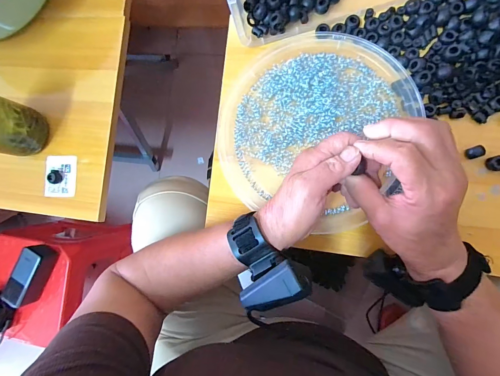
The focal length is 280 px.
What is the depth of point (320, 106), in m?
0.336
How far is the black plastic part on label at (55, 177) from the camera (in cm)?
40.3
